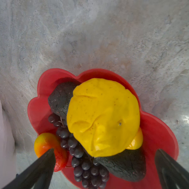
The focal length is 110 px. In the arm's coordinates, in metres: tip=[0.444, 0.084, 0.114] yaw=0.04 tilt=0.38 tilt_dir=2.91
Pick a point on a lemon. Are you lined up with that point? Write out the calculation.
Lemon: pixel (102, 117)
Where the gripper would land: (104, 155)
Error right in the image ≈ -0.001 m
Error up in the image ≈ 0.036 m
Image right, in the arm's axes = (cos(yaw), sin(yaw)) = (cos(0.04), sin(0.04)) = (0.999, 0.040)
Image up, in the arm's axes = (-sin(yaw), cos(yaw)) = (-0.040, 0.999)
Move = error right * image right + error up * image up = -0.001 * (0.999, 0.040) + 0.036 * (-0.040, 0.999) = (-0.002, 0.036) m
Target = tip + move = (0.444, 0.084) + (-0.002, 0.036) = (0.442, 0.120) m
Length of the move = sqrt((-0.002)^2 + 0.036^2) = 0.036 m
Lined up (within 0.02 m)? 0.036 >= 0.02, so no
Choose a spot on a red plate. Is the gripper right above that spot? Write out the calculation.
Red plate: pixel (158, 130)
Where the gripper would land: (104, 155)
Error right in the image ≈ 0.050 m
Error up in the image ≈ -0.008 m (as if seen from straight overhead; perspective puts the point's pixel above the landing spot)
Image right, in the arm's axes = (cos(yaw), sin(yaw)) = (cos(0.04), sin(0.04)) = (0.999, 0.040)
Image up, in the arm's axes = (-sin(yaw), cos(yaw)) = (-0.040, 0.999)
Move = error right * image right + error up * image up = 0.050 * (0.999, 0.040) + (-0.008) * (-0.040, 0.999) = (0.050, -0.006) m
Target = tip + move = (0.444, 0.084) + (0.050, -0.006) = (0.494, 0.078) m
Length of the move = sqrt(0.050^2 + (-0.006)^2) = 0.050 m
Lined up (within 0.02 m)? 0.050 >= 0.02, so no
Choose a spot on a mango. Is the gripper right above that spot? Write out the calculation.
Mango: pixel (46, 142)
Where the gripper would land: (104, 155)
Error right in the image ≈ -0.130 m
Error up in the image ≈ -0.066 m (as if seen from straight overhead; perspective puts the point's pixel above the landing spot)
Image right, in the arm's axes = (cos(yaw), sin(yaw)) = (cos(0.04), sin(0.04)) = (0.999, 0.040)
Image up, in the arm's axes = (-sin(yaw), cos(yaw)) = (-0.040, 0.999)
Move = error right * image right + error up * image up = -0.130 * (0.999, 0.040) + (-0.066) * (-0.040, 0.999) = (-0.127, -0.071) m
Target = tip + move = (0.444, 0.084) + (-0.127, -0.071) = (0.317, 0.013) m
Length of the move = sqrt((-0.127)^2 + (-0.071)^2) = 0.145 m
Lined up (within 0.02 m)? 0.145 >= 0.02, so no
